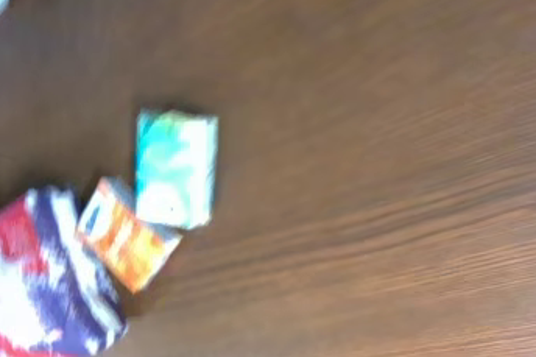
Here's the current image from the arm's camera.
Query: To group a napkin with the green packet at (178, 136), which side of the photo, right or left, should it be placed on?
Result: left
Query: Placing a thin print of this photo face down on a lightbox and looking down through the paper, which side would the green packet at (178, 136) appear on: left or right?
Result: right
